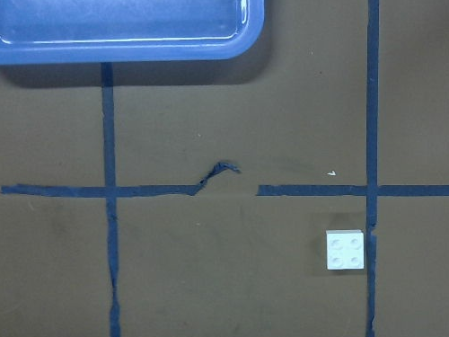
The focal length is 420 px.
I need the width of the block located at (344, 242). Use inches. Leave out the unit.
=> 1.2
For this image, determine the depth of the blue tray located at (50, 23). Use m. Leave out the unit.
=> 0.369
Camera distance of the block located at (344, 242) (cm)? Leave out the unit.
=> 36.2
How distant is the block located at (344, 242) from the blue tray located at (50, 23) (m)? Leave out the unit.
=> 0.324
